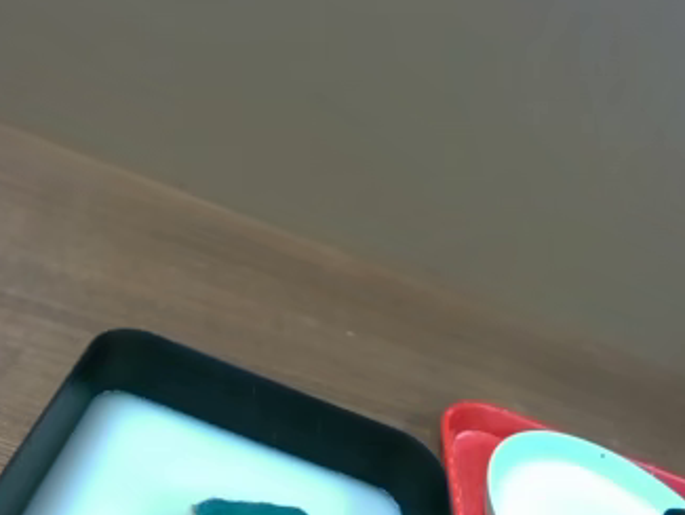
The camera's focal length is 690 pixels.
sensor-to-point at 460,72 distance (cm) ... 57.4
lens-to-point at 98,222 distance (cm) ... 48.9
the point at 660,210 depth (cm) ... 63.2
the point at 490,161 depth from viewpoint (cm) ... 60.8
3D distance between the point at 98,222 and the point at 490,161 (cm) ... 33.1
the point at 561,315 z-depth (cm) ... 67.9
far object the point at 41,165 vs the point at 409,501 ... point at 41,165
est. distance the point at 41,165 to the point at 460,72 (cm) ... 34.3
